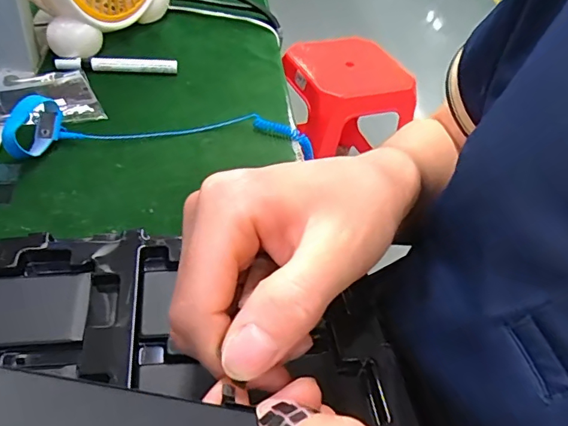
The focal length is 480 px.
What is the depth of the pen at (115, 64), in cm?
57.3
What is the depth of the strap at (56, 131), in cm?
47.7
